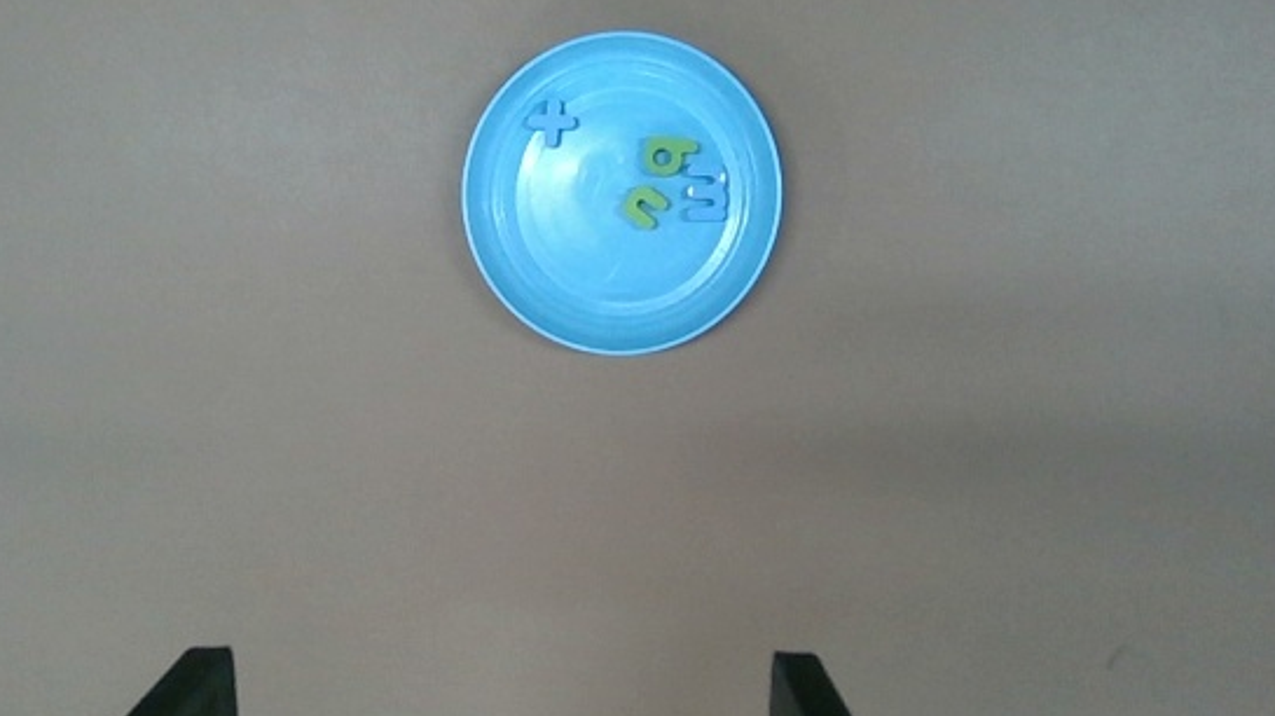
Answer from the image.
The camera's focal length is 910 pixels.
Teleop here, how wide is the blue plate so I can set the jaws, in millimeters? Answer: around 198 mm
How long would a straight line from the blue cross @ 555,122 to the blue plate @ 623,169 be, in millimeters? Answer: around 52 mm
